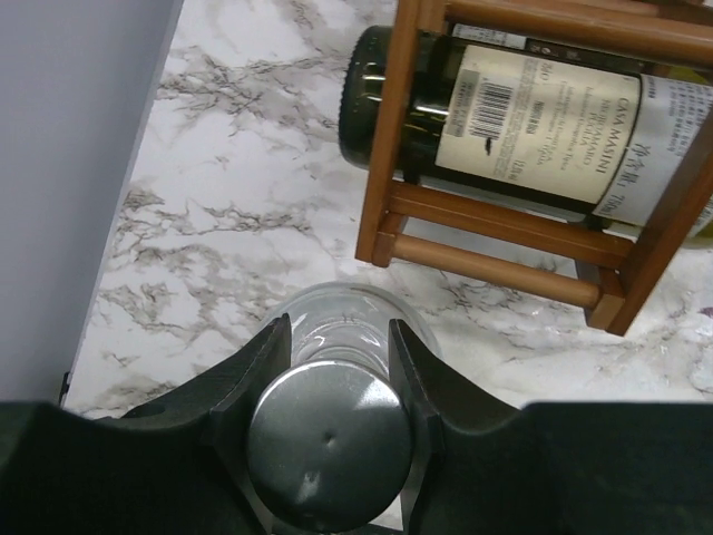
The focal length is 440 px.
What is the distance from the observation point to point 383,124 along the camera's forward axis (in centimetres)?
17.8

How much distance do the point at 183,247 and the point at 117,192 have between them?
0.112 metres

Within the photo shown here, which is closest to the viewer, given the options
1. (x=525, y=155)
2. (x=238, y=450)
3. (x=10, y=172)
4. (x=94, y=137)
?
(x=238, y=450)

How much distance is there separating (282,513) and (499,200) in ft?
0.600

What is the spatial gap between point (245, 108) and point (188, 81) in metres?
0.069

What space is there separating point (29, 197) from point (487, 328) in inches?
15.13

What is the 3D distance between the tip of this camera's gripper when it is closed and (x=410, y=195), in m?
0.094

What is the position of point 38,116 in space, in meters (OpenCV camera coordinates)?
(-0.257, -0.125, 0.345)

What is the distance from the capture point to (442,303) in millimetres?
364

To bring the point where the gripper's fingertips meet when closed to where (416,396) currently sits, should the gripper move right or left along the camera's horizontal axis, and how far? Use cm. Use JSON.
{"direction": "right", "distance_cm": 1.7}

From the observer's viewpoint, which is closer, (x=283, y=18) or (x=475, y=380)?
(x=475, y=380)

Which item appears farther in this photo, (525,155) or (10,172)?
(10,172)

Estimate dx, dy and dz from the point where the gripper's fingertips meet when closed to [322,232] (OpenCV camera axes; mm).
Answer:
(-27, -54, 237)

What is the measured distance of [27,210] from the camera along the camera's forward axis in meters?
0.346

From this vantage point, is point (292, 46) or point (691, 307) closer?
point (691, 307)

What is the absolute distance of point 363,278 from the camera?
1.228ft

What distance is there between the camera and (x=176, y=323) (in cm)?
38.3

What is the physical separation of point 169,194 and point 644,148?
375mm

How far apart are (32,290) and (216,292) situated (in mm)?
150

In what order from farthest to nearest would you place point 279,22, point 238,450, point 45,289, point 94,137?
point 279,22 > point 94,137 > point 45,289 > point 238,450

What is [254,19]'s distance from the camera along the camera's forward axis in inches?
17.15

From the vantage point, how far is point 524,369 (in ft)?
1.139

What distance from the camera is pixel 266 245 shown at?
38.9 cm

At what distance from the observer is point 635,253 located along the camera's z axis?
0.619 feet

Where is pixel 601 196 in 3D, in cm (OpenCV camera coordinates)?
(11.0, -3.5, 19.9)

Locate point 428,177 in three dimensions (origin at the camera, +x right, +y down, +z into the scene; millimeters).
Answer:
(35, -49, 224)

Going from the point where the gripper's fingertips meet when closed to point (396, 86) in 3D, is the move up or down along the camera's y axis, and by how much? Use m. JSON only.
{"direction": "up", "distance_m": 0.091}
